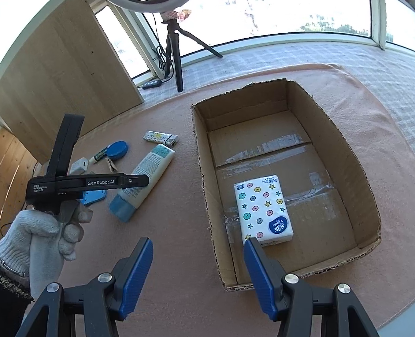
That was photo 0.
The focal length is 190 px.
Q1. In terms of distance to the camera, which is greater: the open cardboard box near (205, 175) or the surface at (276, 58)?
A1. The surface at (276, 58).

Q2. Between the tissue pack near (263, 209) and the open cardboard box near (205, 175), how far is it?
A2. About 3.0 inches.

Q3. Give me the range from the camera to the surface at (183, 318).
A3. About 7.0 inches.

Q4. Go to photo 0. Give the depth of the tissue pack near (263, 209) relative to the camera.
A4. About 7.6 inches.

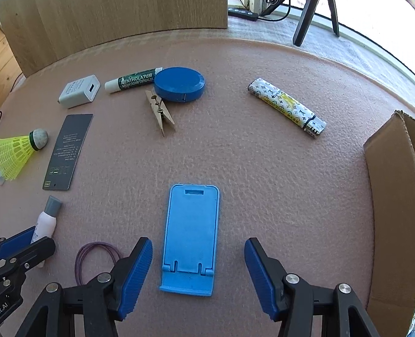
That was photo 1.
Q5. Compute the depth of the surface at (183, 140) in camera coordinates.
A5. About 6.3 inches.

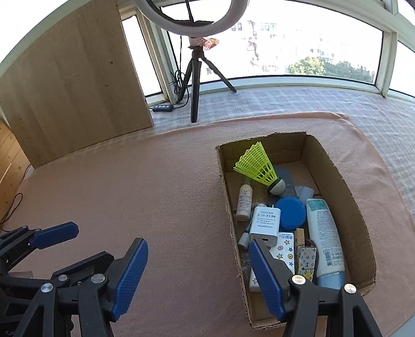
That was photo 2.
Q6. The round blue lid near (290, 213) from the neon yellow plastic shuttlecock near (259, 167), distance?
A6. About 3.1 inches.

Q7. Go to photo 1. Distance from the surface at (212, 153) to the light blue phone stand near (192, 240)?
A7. About 2.8 inches.

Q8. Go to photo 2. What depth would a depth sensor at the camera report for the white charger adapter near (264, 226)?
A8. About 8.2 inches.

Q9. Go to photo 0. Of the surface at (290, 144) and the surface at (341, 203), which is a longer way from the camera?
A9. The surface at (290, 144).

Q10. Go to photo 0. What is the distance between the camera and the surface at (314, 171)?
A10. About 9.1 inches.

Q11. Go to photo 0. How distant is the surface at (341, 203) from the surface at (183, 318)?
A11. About 9.7 inches.

